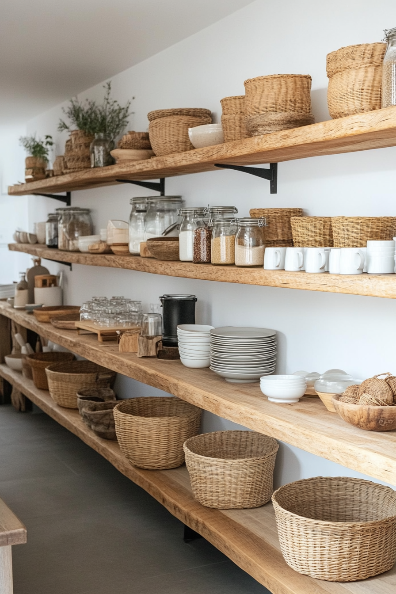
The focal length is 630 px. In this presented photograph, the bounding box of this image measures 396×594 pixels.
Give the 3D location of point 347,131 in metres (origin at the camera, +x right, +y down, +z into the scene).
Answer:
(0.40, -0.45, 1.71)

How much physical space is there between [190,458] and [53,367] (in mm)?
1934

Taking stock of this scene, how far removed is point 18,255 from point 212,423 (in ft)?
15.0

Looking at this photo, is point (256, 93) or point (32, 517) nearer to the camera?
point (256, 93)

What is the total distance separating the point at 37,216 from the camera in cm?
569

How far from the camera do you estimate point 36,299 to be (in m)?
4.84

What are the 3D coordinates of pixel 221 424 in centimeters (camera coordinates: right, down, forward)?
(11, 61, 299)

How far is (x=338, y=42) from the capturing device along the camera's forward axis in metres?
2.16

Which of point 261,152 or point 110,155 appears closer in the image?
point 261,152

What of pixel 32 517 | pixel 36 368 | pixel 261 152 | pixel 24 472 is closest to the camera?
pixel 261 152

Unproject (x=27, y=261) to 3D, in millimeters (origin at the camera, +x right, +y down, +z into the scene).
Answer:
(-1809, -373, 6688)

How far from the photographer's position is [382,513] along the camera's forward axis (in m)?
2.04

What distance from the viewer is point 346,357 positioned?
7.29ft

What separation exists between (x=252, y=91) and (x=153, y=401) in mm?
1719

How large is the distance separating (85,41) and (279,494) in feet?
7.90

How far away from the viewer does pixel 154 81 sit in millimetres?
3475

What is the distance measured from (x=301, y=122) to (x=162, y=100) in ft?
4.88

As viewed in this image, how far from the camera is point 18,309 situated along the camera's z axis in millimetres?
4973

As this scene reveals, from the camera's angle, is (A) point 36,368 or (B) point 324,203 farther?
(A) point 36,368

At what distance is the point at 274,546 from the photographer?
2080 mm

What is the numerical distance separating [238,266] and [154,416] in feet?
3.76

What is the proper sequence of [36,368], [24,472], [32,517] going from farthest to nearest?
[36,368]
[24,472]
[32,517]

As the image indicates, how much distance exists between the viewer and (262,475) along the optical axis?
2.42 metres
